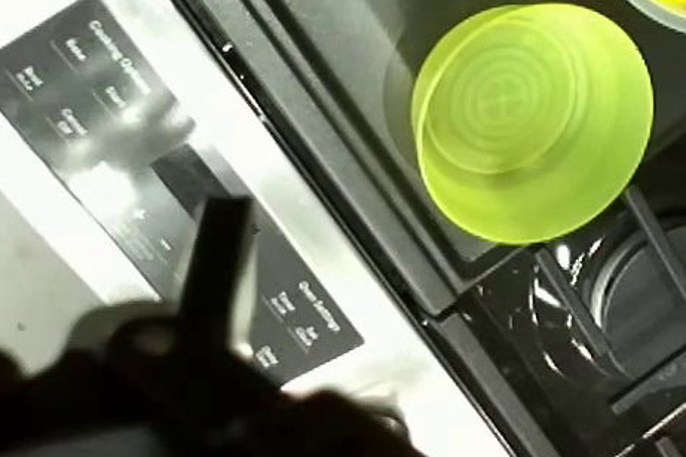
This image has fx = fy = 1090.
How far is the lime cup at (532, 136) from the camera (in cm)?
54.3
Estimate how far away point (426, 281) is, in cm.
59.2
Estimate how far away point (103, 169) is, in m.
0.54
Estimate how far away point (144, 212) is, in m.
0.56
